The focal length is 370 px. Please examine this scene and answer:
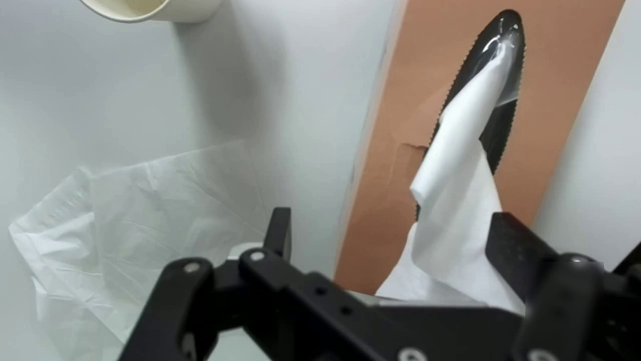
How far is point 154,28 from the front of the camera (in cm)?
34.2

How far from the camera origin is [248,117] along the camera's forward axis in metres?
0.357

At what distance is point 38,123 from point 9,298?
22.2cm

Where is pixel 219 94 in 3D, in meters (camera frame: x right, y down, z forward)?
(-0.099, -0.085, 0.354)

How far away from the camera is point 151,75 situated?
354 millimetres

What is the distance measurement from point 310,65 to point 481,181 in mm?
212

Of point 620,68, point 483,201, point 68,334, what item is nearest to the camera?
point 483,201

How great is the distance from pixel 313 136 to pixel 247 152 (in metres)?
0.069

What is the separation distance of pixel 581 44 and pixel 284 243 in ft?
0.663

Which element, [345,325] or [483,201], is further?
[483,201]

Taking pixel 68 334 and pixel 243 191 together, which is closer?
pixel 243 191

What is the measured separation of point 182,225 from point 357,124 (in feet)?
0.704

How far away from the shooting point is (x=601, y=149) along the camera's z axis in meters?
0.336

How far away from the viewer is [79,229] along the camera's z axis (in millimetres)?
404

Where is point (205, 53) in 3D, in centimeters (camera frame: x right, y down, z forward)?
(-11.0, -12.1, 34.4)

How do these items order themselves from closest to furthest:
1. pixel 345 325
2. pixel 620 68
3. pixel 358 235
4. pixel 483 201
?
1. pixel 345 325
2. pixel 483 201
3. pixel 358 235
4. pixel 620 68

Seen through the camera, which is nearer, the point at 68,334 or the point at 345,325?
the point at 345,325

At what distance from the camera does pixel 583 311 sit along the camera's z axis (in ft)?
0.280

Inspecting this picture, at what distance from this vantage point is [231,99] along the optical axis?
13.93 inches

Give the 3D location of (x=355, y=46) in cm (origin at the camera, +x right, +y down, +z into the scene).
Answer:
(3.0, -12.3, 33.2)

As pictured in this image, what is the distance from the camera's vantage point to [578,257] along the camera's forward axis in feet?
0.383

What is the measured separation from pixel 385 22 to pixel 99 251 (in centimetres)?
38.4

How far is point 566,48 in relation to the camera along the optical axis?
8.16 inches
